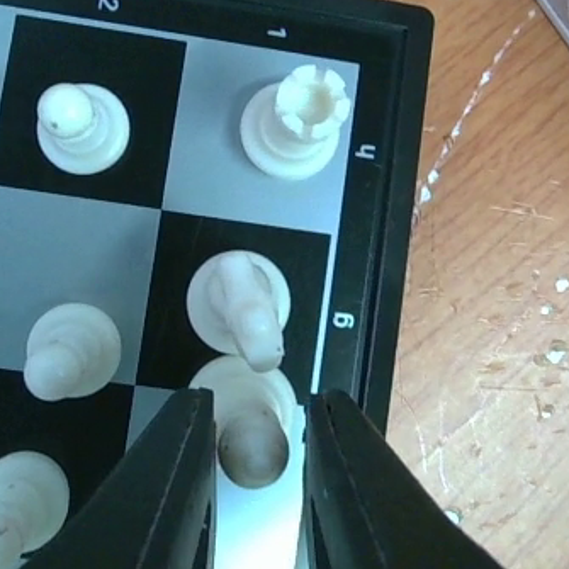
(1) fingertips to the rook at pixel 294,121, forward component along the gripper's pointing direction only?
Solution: 2.0 centimeters
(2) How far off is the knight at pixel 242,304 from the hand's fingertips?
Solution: 1.9 centimeters
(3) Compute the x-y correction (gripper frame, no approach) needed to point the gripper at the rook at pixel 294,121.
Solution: Right 0.4 centimeters; up 4.0 centimeters
